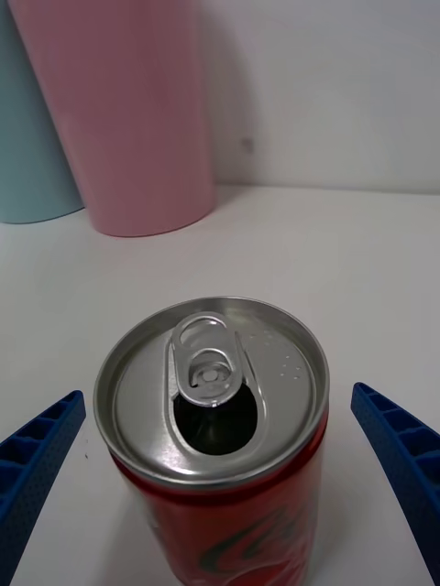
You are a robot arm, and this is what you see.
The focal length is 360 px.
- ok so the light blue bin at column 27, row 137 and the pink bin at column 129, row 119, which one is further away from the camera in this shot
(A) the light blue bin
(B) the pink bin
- A
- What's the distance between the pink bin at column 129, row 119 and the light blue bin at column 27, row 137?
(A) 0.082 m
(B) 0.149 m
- B
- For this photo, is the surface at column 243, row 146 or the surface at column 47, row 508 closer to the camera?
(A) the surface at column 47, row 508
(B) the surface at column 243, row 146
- A
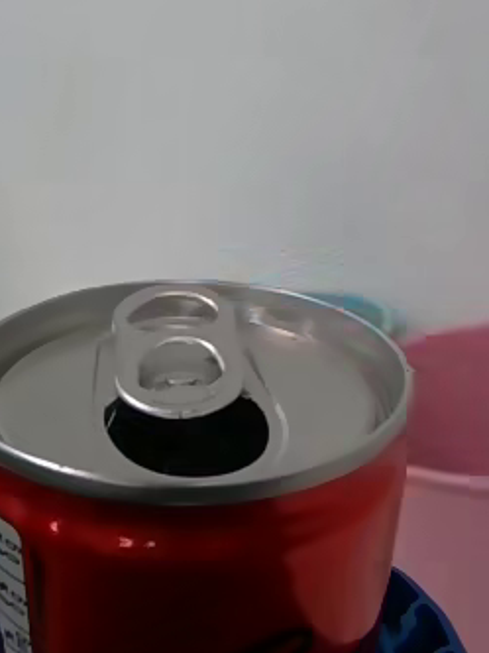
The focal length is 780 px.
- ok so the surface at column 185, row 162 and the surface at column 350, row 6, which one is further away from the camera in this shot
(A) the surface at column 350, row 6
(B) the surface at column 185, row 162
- B
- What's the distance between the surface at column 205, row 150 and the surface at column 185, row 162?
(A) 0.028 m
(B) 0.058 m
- A
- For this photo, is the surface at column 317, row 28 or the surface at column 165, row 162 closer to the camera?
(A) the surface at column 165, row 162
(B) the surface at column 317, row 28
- B
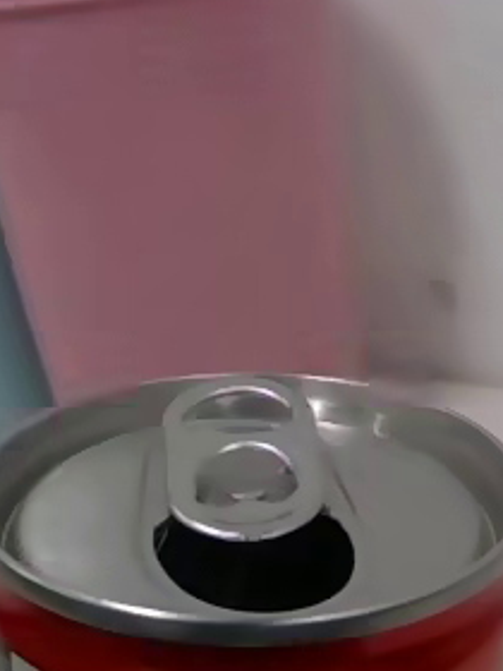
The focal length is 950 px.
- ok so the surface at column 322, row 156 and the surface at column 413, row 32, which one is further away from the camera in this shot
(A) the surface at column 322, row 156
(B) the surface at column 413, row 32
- B
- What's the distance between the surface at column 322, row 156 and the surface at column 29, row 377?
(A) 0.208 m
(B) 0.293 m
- A
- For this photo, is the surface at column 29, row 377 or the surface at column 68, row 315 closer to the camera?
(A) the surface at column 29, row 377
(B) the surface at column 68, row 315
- B
